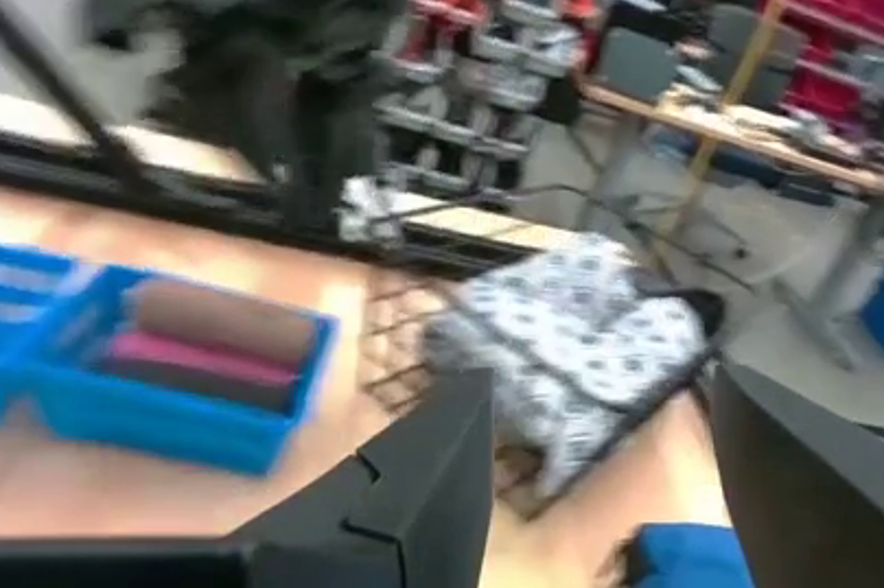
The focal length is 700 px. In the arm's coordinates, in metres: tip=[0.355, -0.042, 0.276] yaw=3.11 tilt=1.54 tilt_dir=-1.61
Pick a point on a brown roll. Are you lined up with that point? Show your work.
Brown roll: pixel (235, 322)
Where the gripper would land if lowered straight down: below the image
Gap right in the image ≈ -0.146 m
Gap up in the image ≈ 0.292 m
Image right, in the arm's axes = (cos(yaw), sin(yaw)) = (cos(3.11), sin(3.11)) = (-1.000, 0.032)
Image up, in the arm's axes = (-sin(yaw), cos(yaw)) = (-0.032, -1.000)
Move = gap right × image right + gap up × image up = -0.146 × (-1.000, 0.032) + 0.292 × (-0.032, -1.000) = (0.137, -0.297) m
New position = tip + move = (0.355, -0.042) + (0.137, -0.297) = (0.492, -0.339) m
Length of the move = √(0.137² + (-0.297)²) = 0.327 m
Lined up (within 0.02 m)? 0.327 ≥ 0.02, so no
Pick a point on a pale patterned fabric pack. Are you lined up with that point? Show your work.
Pale patterned fabric pack: pixel (574, 348)
Where the gripper would land if lowered straight down: below the image
Gap right in the image ≈ 0.075 m
Gap up in the image ≈ 0.371 m
Image right, in the arm's axes = (cos(yaw), sin(yaw)) = (cos(3.11), sin(3.11)) = (-1.000, 0.032)
Image up, in the arm's axes = (-sin(yaw), cos(yaw)) = (-0.032, -1.000)
Move = gap right × image right + gap up × image up = 0.075 × (-1.000, 0.032) + 0.371 × (-0.032, -1.000) = (-0.087, -0.369) m
New position = tip + move = (0.355, -0.042) + (-0.087, -0.369) = (0.268, -0.411) m
Length of the move = √((-0.087)² + (-0.369)²) = 0.379 m
Lined up (within 0.02 m)? 0.379 ≥ 0.02, so no
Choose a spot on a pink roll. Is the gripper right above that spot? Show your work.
Pink roll: pixel (158, 348)
Where the gripper would land if lowered straight down: below the image
Gap right in the image ≈ -0.185 m
Gap up in the image ≈ 0.279 m
Image right, in the arm's axes = (cos(yaw), sin(yaw)) = (cos(3.11), sin(3.11)) = (-1.000, 0.032)
Image up, in the arm's axes = (-sin(yaw), cos(yaw)) = (-0.032, -1.000)
Move = gap right × image right + gap up × image up = -0.185 × (-1.000, 0.032) + 0.279 × (-0.032, -1.000) = (0.176, -0.285) m
New position = tip + move = (0.355, -0.042) + (0.176, -0.285) = (0.531, -0.327) m
Length of the move = √(0.176² + (-0.285)²) = 0.335 m
Lined up (within 0.02 m)? 0.335 ≥ 0.02, so no
